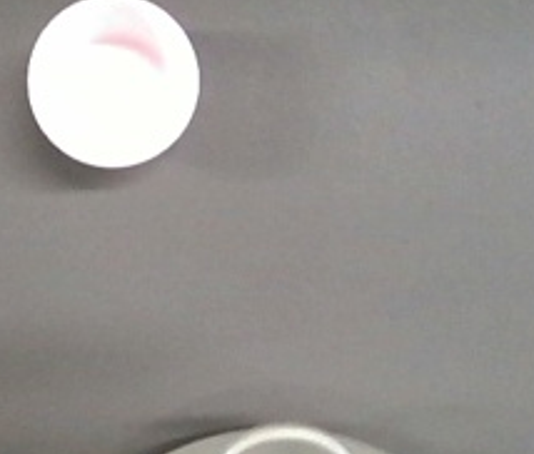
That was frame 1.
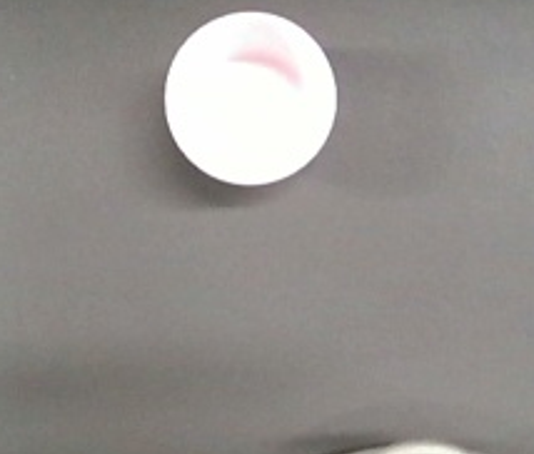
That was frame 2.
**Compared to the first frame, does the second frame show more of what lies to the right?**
No

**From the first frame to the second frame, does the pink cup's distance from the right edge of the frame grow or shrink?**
Shrink

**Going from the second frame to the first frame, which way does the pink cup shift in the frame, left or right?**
Left

